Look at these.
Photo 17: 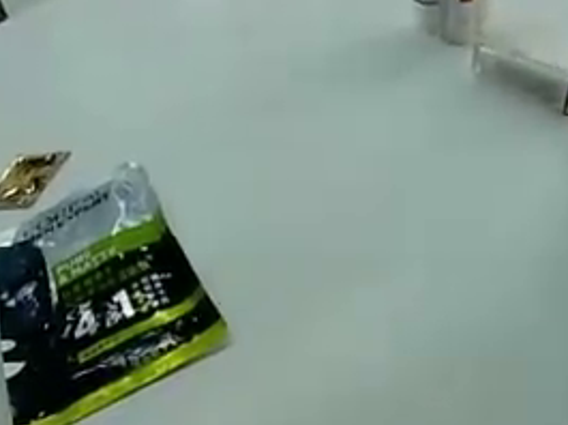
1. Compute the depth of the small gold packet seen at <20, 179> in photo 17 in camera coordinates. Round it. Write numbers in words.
thirty-one centimetres
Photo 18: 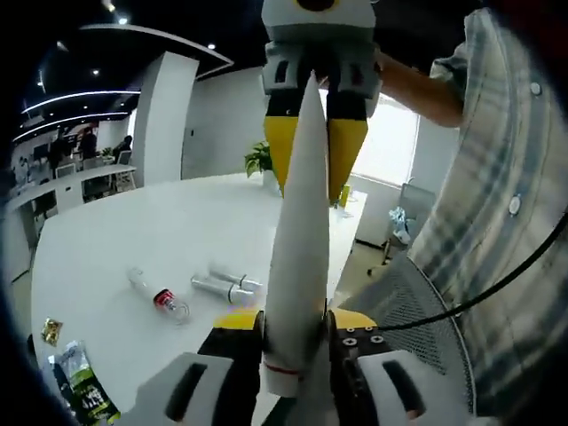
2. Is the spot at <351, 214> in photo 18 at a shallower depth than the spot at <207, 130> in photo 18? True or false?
true
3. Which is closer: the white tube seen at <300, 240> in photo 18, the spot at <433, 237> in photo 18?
the white tube seen at <300, 240> in photo 18
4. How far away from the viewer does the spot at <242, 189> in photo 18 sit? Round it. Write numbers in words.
one hundred eight centimetres
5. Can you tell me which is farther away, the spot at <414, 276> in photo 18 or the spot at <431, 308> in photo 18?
the spot at <414, 276> in photo 18
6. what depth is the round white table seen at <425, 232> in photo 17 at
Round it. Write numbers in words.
twenty-two centimetres
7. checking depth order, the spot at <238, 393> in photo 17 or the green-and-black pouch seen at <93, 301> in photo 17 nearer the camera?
the spot at <238, 393> in photo 17
